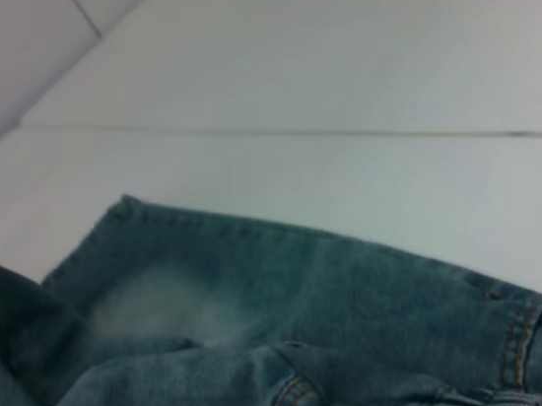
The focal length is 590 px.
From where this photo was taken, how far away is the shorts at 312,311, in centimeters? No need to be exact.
35 cm
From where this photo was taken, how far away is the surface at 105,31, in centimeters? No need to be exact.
95 cm
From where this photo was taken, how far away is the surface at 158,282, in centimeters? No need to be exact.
44 cm
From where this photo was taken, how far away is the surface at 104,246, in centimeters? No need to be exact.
50 cm
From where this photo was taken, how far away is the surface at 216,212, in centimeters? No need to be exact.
47 cm
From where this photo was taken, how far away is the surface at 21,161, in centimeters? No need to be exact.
74 cm
